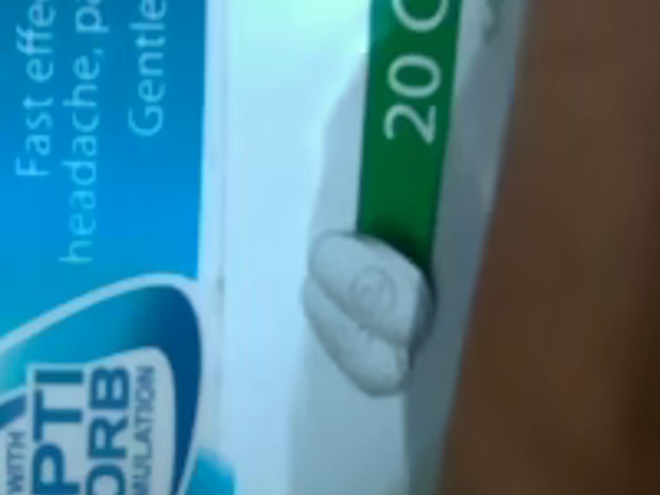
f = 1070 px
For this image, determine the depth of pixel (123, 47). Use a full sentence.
The distance between the lens and pixel (123, 47) is 0.061 metres.
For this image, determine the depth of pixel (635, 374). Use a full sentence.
The distance between the lens and pixel (635, 374) is 0.293 metres.
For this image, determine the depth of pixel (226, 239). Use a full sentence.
The distance between the lens and pixel (226, 239) is 0.062 metres.
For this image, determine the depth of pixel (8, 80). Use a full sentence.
The distance between the lens and pixel (8, 80) is 0.059 metres.
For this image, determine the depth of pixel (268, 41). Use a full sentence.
The distance between the lens and pixel (268, 41) is 0.063 metres.
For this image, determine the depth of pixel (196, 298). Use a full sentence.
The distance between the lens and pixel (196, 298) is 0.062 metres.
